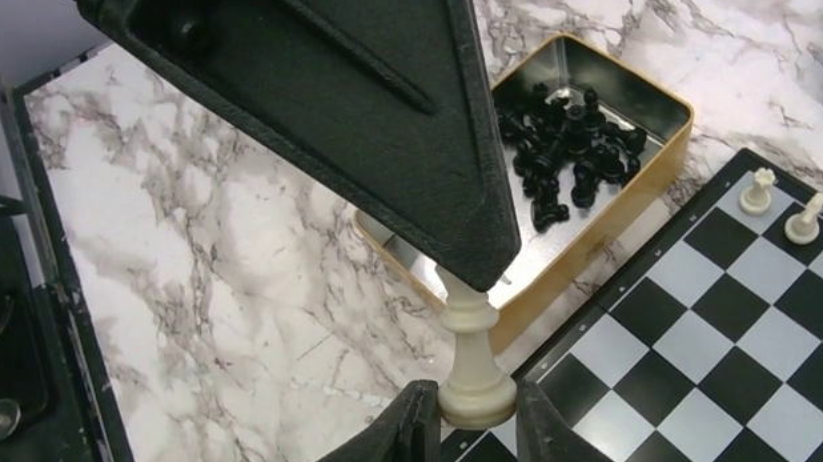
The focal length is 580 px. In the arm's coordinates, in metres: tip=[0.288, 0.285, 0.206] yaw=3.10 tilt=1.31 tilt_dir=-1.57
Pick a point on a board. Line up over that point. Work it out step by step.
Board: pixel (703, 374)
Spot straight below the gripper: (477, 392)
Gap right in the picture ≈ 0.093 m
Gap up in the picture ≈ 0.058 m
Picture right, in the arm's axes = (cos(yaw), sin(yaw)) = (cos(3.10), sin(3.10)) = (-0.999, 0.042)
Picture up, in the arm's axes = (-sin(yaw), cos(yaw)) = (-0.042, -0.999)
Move = gap right × picture right + gap up × picture up = 0.093 × (-0.999, 0.042) + 0.058 × (-0.042, -0.999) = (-0.095, -0.054) m
Target = tip + move = (0.288, 0.285) + (-0.095, -0.054) = (0.193, 0.231) m
Distance to move = √((-0.095)² + (-0.054)²) = 0.109 m
Already lined up (within 0.02 m)? 0.109 ≥ 0.02, so no
